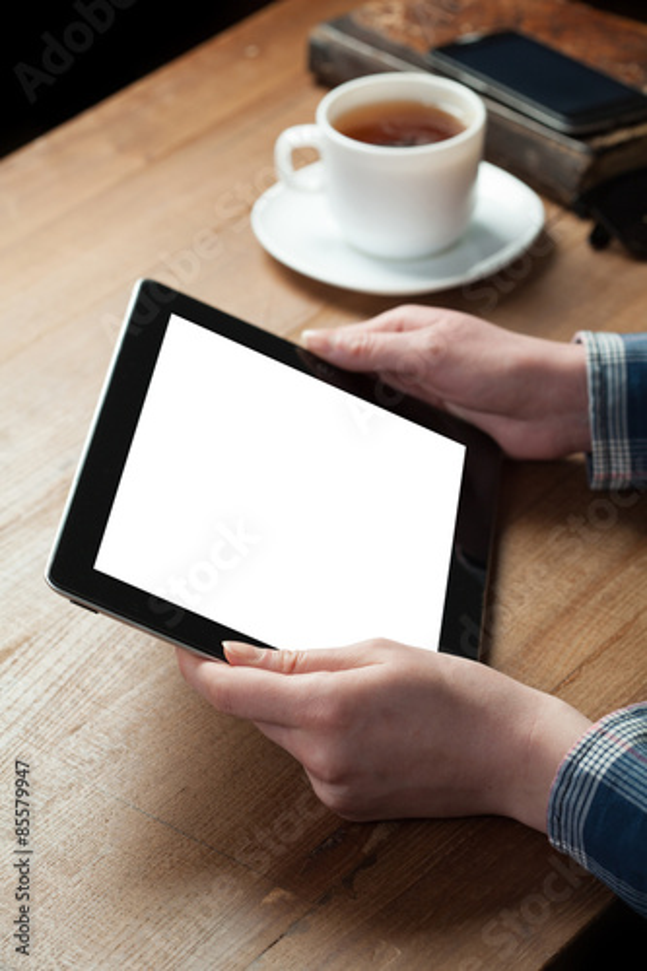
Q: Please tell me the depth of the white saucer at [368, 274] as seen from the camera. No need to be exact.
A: 40 in
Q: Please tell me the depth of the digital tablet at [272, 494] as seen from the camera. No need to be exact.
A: 31 in
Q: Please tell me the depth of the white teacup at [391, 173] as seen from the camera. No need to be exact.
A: 38 in
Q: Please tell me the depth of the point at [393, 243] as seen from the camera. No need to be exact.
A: 40 in
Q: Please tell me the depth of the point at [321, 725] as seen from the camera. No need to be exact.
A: 29 in
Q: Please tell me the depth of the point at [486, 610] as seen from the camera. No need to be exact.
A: 32 in
